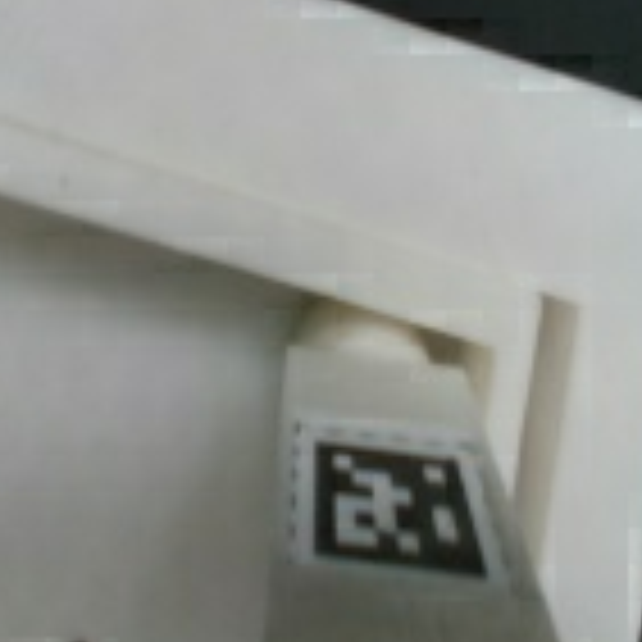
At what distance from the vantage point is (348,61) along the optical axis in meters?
0.119

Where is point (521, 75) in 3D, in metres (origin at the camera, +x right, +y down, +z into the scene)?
(0.034, -0.023, 0.120)

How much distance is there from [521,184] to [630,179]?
0.019 meters

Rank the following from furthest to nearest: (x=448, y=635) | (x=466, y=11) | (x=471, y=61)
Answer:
1. (x=466, y=11)
2. (x=471, y=61)
3. (x=448, y=635)

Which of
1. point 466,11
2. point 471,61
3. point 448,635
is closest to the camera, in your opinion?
point 448,635

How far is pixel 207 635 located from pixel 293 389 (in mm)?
64

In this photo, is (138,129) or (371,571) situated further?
(138,129)

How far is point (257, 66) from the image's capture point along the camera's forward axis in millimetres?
119

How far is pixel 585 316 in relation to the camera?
126 mm

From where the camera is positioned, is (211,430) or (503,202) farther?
(211,430)

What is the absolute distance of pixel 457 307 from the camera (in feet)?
0.409

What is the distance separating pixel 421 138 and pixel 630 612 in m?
0.064

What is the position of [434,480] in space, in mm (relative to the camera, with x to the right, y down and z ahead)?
(15, 12, 97)

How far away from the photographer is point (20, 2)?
0.380 feet

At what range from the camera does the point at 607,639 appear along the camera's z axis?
13.3cm

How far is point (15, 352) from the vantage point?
0.502 ft

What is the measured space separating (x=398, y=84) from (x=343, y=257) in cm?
1.9

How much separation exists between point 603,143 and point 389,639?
0.072m

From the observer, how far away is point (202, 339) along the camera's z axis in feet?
0.502

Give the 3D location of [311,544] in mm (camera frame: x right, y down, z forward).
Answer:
(-1, 15, 84)

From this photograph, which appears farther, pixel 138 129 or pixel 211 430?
pixel 211 430

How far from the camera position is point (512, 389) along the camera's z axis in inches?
5.00
